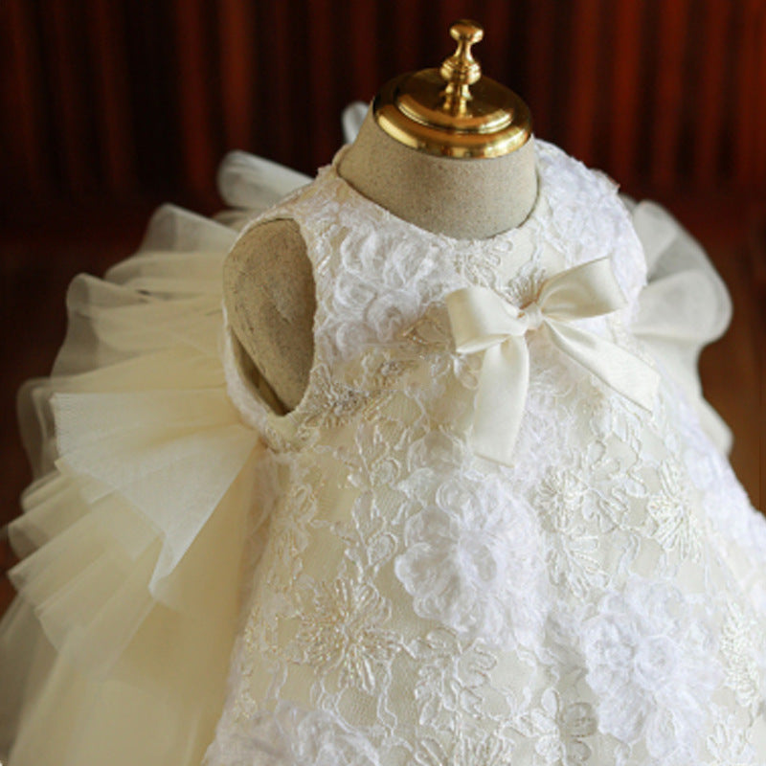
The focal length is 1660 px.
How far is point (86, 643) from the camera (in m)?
0.91
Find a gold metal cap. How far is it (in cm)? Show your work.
Location: (453, 105)
Edges: (376, 96), (529, 117)
Span in pixels = √((529 − 376)² + (117 − 96)²) = 154 px
True span ≈ 7.7 cm
Depth = focal length × true span / span in pixels = 1660 × 7.7 / 154 = 83.0 cm
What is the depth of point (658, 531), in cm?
83.8
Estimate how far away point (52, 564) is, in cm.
94.0
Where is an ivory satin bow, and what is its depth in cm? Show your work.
Location: (513, 353)
Edges: (479, 378), (624, 304)
Span in pixels = √((624 − 479)² + (378 − 304)²) = 163 px
True span ≈ 8.1 cm
Depth = focal length × true span / span in pixels = 1660 × 8.1 / 163 = 82.5 cm
